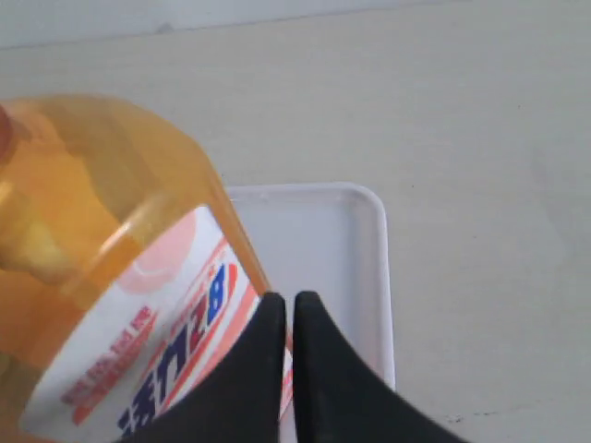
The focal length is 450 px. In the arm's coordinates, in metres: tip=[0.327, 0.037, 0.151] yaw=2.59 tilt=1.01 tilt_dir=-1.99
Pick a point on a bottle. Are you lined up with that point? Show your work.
Bottle: at (110, 211)
Spot straight below the gripper: (349, 436)
Offset right in the picture ~ -0.033 m
Offset up in the picture ~ 0.012 m
Picture right, in the arm's axes = (cos(yaw), sin(yaw)) = (cos(2.59), sin(2.59)) = (-0.852, 0.524)
Picture up, in the arm's axes = (-sin(yaw), cos(yaw)) = (-0.524, -0.852)
Move = offset right * picture right + offset up * picture up = -0.033 * (-0.852, 0.524) + 0.012 * (-0.524, -0.852) = (0.022, -0.028) m
Target = tip + move = (0.327, 0.037) + (0.022, -0.028) = (0.349, 0.009) m
Distance to move = sqrt(0.022**2 + (-0.028)**2) = 0.036 m
Lined up (within 0.02 m)? 0.036 >= 0.02, so no
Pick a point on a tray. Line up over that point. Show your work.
Tray: at (323, 240)
Spot straight below the gripper: (349, 436)
Offset right in the picture ~ -0.009 m
Offset up in the picture ~ 0.128 m
Picture right, in the arm's axes = (cos(yaw), sin(yaw)) = (cos(2.59), sin(2.59)) = (-0.852, 0.524)
Picture up, in the arm's axes = (-sin(yaw), cos(yaw)) = (-0.524, -0.852)
Move = offset right * picture right + offset up * picture up = -0.009 * (-0.852, 0.524) + 0.128 * (-0.524, -0.852) = (-0.059, -0.114) m
Target = tip + move = (0.327, 0.037) + (-0.059, -0.114) = (0.268, -0.077) m
Distance to move = sqrt((-0.059)**2 + (-0.114)**2) = 0.128 m
Lined up to begin with (within 0.02 m)? 0.128 >= 0.02, so no
